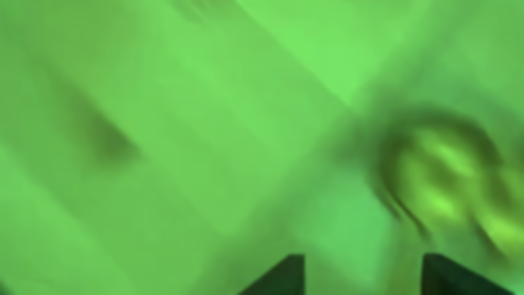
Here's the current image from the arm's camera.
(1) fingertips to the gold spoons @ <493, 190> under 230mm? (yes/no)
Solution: Yes
